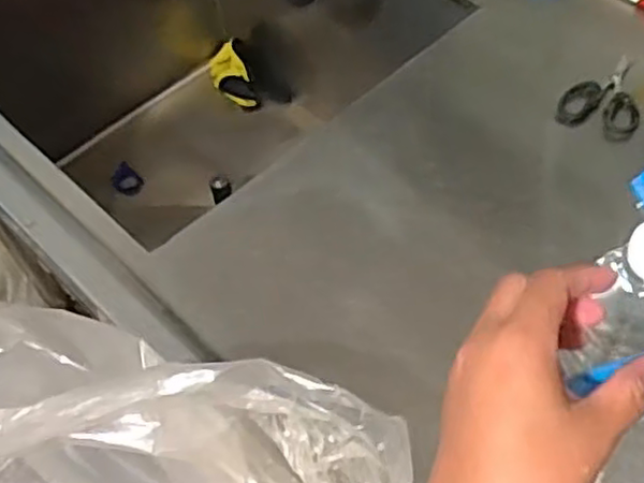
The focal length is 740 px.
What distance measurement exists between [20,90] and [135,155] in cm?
19.7

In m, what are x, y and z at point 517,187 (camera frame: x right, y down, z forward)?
(0.169, -0.047, 0.635)

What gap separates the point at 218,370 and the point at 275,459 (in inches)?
3.16

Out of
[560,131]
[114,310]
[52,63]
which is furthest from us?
[52,63]

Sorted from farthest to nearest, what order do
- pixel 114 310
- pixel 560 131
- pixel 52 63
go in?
pixel 52 63 > pixel 560 131 > pixel 114 310

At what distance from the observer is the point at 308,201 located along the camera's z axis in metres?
0.652

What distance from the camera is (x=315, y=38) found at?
113.9cm

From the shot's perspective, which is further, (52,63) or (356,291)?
(52,63)

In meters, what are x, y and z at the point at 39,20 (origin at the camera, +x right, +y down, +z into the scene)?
(-0.407, -0.318, 1.094)

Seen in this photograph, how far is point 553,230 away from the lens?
1.973ft

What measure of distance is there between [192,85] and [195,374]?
85.9cm

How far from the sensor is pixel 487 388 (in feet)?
0.976

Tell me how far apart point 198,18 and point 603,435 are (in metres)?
1.116

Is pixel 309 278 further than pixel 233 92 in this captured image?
No

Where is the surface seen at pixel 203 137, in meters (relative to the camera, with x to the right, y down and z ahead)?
(-0.191, -0.167, 1.212)

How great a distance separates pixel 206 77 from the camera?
4.077 feet

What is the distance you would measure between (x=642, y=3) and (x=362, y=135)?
32.9cm

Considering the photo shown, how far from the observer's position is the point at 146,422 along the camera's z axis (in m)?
0.547

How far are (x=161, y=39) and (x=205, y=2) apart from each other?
9.5 cm

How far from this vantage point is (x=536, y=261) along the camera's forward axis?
0.591 meters

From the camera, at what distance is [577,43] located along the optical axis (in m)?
0.737

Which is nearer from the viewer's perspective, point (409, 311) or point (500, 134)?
point (409, 311)

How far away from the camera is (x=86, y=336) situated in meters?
0.583
